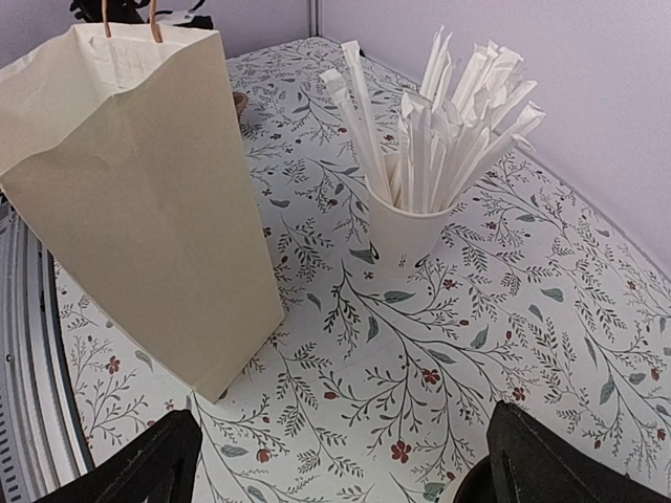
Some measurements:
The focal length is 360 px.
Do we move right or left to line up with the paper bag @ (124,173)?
Going by the photo, left.
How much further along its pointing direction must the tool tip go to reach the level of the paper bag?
0.064 m.
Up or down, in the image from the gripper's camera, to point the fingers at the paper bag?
It's up.
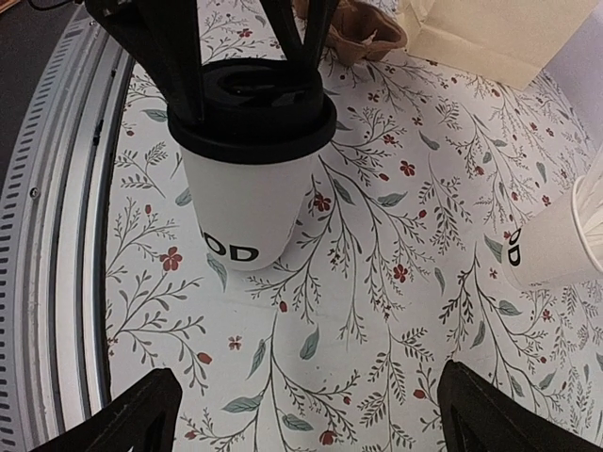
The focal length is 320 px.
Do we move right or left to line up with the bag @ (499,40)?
Going by the photo, right.
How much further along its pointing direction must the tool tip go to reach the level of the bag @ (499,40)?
0.326 m.
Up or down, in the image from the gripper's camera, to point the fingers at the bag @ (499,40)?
It's up.
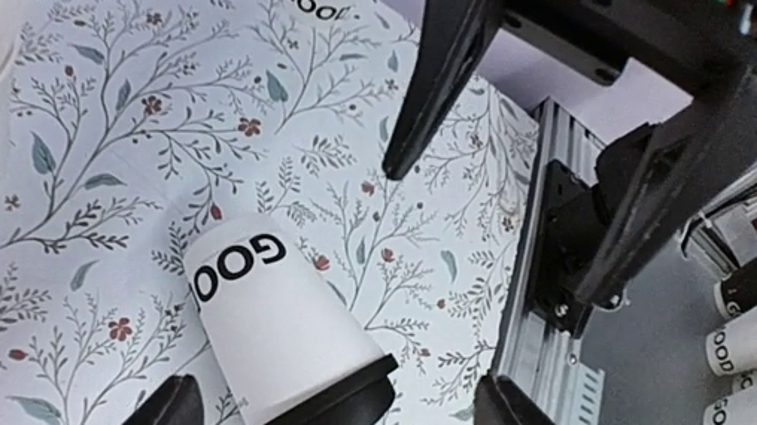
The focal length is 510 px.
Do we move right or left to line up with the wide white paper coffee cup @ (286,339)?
Going by the photo, left.
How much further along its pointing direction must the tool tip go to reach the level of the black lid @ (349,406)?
0.078 m.
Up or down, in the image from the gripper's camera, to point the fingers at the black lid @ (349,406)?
It's down.
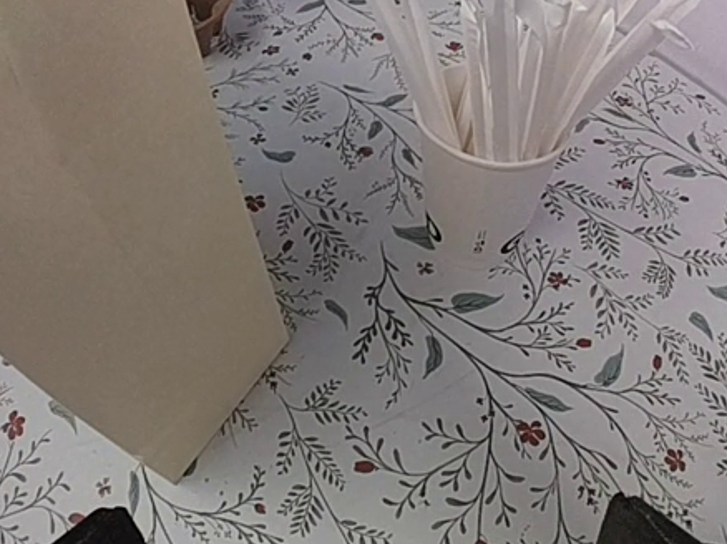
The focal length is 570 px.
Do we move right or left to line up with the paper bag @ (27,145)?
Going by the photo, left.
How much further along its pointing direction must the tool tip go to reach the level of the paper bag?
0.067 m.
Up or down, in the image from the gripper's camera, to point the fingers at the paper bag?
It's up.
